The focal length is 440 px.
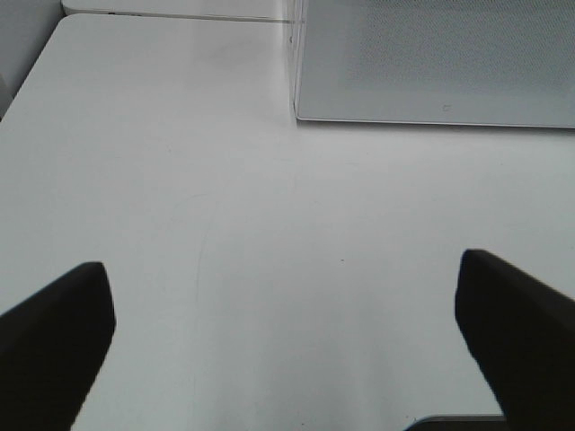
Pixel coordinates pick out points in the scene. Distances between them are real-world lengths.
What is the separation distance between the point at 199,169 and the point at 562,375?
442 mm

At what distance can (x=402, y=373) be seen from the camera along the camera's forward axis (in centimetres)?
36.0

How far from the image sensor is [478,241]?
449mm

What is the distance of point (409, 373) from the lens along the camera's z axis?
1.183 feet

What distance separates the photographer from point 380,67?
1.574 feet

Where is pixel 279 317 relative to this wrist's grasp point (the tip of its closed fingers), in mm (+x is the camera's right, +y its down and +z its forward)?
(-5, 74, 264)

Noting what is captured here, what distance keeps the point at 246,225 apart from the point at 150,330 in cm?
13.3

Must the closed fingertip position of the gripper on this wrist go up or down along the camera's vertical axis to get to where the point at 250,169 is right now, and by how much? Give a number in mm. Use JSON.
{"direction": "up", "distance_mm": 62}

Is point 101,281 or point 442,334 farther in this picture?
point 442,334

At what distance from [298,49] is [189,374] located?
34.0 centimetres

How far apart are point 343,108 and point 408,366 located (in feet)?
0.956

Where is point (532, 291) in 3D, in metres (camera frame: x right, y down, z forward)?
(0.052, 0.020, 0.095)

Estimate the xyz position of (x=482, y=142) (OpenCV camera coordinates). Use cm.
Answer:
(24.0, -6.5, 54.6)

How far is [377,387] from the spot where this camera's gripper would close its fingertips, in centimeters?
27.1

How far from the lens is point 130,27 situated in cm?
67.1

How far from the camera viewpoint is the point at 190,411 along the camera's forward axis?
33.4cm

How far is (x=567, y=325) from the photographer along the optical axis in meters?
0.081

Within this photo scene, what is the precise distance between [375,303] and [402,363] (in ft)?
0.178

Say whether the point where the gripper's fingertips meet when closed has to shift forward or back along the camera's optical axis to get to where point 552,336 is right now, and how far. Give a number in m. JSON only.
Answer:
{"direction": "back", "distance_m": 0.036}

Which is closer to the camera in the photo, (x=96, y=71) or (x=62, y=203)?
(x=62, y=203)

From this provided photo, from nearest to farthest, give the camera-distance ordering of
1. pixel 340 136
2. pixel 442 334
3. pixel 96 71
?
pixel 442 334 → pixel 340 136 → pixel 96 71

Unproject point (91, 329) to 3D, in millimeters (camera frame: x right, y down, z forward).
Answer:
(-47, 33, 109)

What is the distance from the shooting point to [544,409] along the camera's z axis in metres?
0.088

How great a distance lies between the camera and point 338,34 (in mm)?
450

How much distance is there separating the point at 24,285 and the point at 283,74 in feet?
1.322

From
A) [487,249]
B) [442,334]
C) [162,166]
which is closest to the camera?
[442,334]

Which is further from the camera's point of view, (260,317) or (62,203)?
(62,203)
